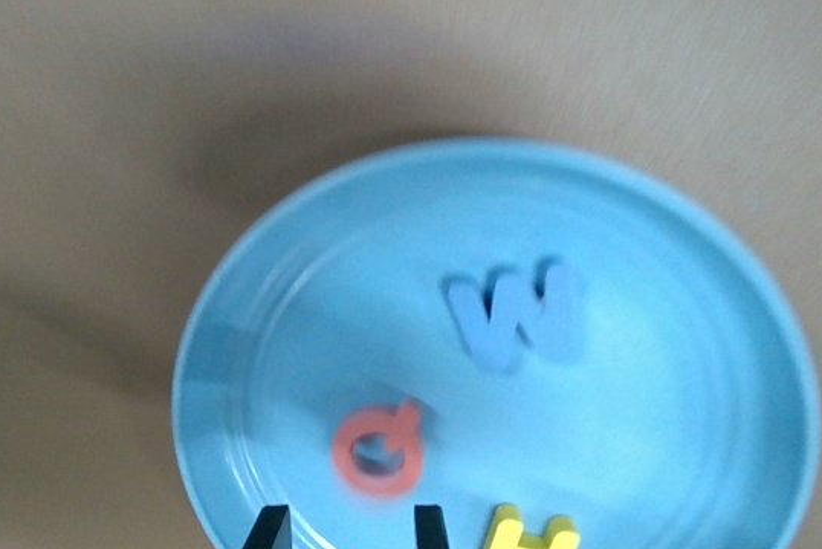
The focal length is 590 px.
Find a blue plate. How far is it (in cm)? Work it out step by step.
Pixel: (752, 334)
Opposite edges: (172, 431), (815, 372)
Size in the image = √((815 − 172)² + (431 − 372)²) = 646 px
Real size ≈ 19.2 cm
Distance from the camera = focal length × real size / size in the image = 590 × 19.2 / 646 = 17.5 cm
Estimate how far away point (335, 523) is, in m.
0.216
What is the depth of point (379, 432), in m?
0.201
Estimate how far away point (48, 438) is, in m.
0.233
